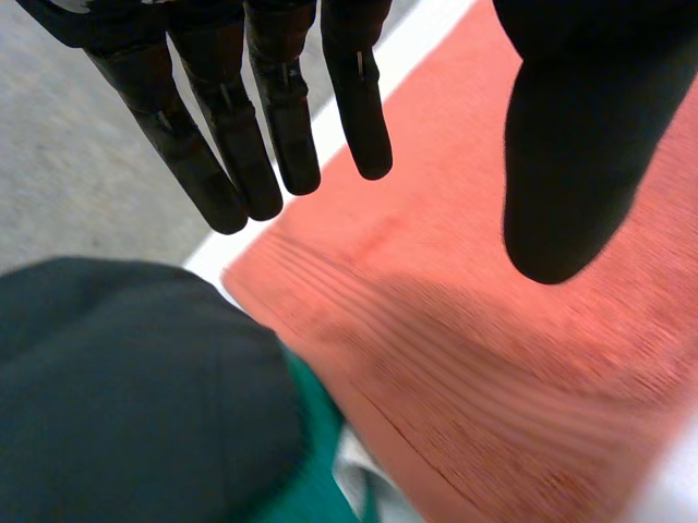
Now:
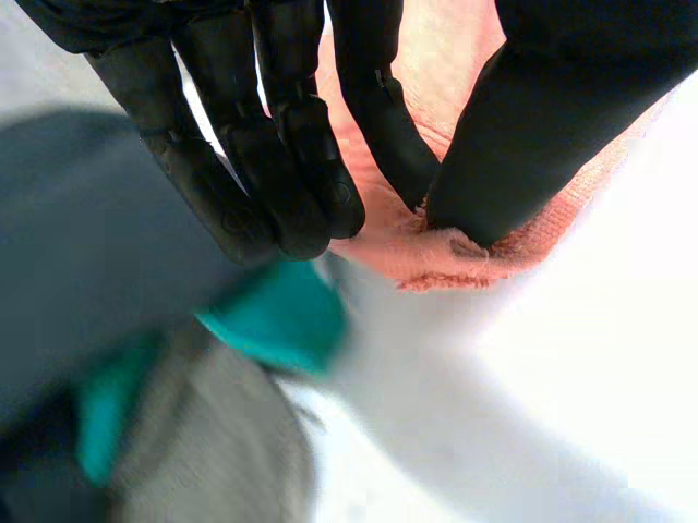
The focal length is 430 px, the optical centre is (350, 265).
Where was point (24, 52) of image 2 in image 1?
[62, 185]
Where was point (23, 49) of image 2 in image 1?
[61, 183]
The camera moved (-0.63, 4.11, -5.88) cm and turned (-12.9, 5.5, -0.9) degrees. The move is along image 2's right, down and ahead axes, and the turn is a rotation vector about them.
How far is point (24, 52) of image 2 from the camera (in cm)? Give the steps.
In image 1: (62, 185)
Lens distortion: small
Corrected for the turn = (62, 185) rotated by (12.9, -5.5, 0.9) degrees = (-26, 62)
Shift in x = -26 - 24 = -50 px
Pixels from centre = -26 - 350 = -376 px
Depth = (focal length × move right - pixels from centre × move ahead) / shift = (430 × (-0.63) - (-376) × (-5.88)) / (-50) = (-270.9 - 2210.88) / (-50) = -2481.78 / (-50) = 49.6 cm
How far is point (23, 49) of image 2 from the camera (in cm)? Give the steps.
In image 1: (61, 183)
Lens distortion: small
Corrected for the turn = (61, 183) rotated by (12.9, -5.5, 0.9) degrees = (-27, 59)
Shift in x = -27 - 23 = -50 px
Pixels from centre = -27 - 350 = -377 px
Depth = (focal length × move right - pixels from centre × move ahead) / shift = (430 × (-0.63) - (-377) × (-5.88)) / (-50) = (-270.9 - 2216.76) / (-50) = -2487.66 / (-50) = 49.8 cm
